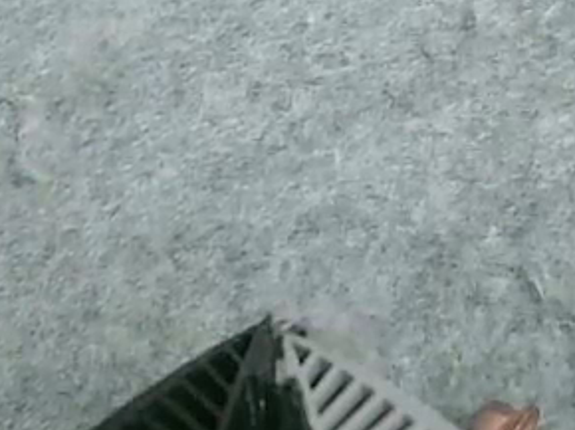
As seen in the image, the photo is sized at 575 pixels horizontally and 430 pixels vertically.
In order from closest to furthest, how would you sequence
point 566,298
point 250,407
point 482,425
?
point 250,407
point 482,425
point 566,298

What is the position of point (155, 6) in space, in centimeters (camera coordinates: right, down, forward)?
(-4.7, -7.4, 31.7)

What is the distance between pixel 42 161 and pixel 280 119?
0.251 ft

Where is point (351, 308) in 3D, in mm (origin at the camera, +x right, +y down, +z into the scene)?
(16, 23, 218)

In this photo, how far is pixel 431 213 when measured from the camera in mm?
229

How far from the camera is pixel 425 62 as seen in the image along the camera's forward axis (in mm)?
264

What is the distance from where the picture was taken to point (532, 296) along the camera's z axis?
20.6cm

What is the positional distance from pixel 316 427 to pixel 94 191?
0.172 metres

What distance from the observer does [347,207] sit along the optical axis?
237 millimetres

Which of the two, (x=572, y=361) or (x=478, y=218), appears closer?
(x=572, y=361)

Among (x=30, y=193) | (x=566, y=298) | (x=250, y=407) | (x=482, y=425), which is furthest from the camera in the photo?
(x=30, y=193)

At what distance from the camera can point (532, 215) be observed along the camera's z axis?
8.67 inches

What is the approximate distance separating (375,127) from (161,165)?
64 millimetres

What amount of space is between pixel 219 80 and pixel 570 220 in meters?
0.121

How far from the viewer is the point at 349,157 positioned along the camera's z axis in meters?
0.249

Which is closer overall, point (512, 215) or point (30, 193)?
point (512, 215)

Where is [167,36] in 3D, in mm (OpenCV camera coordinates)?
(-41, -61, 304)

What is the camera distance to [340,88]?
0.877 ft

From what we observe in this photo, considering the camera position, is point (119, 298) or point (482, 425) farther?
point (119, 298)

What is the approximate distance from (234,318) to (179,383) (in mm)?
108

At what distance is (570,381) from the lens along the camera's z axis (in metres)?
0.191

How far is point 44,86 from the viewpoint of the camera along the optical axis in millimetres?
304

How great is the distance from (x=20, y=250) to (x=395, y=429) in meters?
0.177
